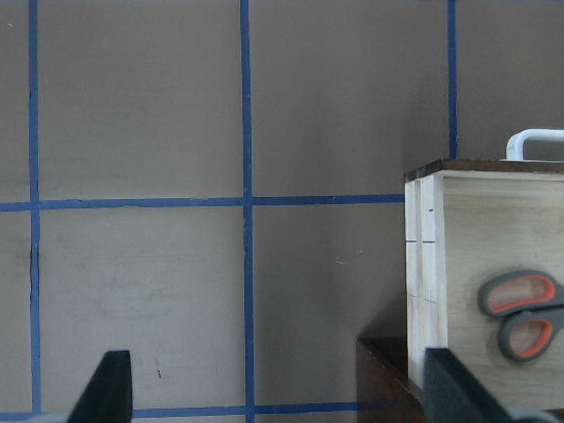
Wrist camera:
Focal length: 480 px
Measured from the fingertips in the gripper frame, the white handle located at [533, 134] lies 24.8 centimetres to the right, 7.7 centimetres up and 26.7 centimetres forward.
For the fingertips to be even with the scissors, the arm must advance 26.9 centimetres.
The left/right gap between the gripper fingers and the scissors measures 25.3 centimetres to the right.
